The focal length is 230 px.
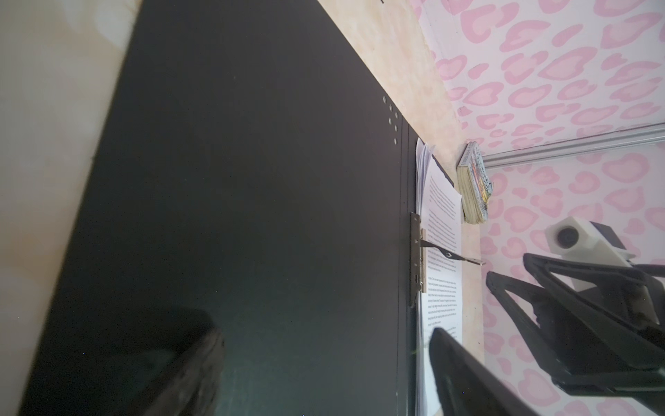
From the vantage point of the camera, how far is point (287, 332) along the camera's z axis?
0.128 metres

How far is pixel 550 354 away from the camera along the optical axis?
18.4 centimetres

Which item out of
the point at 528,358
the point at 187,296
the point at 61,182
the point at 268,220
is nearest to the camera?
the point at 61,182

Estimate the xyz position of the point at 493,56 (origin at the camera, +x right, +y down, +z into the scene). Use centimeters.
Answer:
(31.8, -26.8, 43.9)

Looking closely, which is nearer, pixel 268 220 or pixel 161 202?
pixel 161 202

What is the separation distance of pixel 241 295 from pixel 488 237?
827mm

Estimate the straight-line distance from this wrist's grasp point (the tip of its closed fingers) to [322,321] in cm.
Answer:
5.8

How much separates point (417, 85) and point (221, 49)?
0.998 ft

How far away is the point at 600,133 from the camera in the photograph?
1.963 feet

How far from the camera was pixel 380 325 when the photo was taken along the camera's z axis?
0.669ft

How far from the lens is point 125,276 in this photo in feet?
0.257

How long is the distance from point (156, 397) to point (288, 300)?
0.237 feet

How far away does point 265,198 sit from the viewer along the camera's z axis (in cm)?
12.3

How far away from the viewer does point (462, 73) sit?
47.9 centimetres

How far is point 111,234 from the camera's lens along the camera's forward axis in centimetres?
7.6

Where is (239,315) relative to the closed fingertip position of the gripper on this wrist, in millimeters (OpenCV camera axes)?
(-39, -5, 13)

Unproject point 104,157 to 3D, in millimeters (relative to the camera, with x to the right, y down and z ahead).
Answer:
(-72, -15, 76)

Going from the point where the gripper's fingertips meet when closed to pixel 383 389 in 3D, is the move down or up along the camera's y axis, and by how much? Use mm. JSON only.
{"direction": "down", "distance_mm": 96}

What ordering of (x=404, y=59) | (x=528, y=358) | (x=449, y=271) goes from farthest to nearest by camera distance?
1. (x=528, y=358)
2. (x=449, y=271)
3. (x=404, y=59)

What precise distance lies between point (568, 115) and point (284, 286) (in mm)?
781

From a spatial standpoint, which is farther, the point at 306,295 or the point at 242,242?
the point at 306,295

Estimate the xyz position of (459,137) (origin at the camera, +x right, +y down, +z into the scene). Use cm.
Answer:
(32.4, -16.0, 55.8)

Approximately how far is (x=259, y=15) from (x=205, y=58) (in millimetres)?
47

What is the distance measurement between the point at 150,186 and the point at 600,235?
1.139 feet

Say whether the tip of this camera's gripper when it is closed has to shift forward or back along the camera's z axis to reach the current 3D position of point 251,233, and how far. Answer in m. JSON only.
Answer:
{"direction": "forward", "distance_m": 0.021}

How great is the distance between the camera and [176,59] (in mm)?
95

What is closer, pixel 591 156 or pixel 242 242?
pixel 242 242
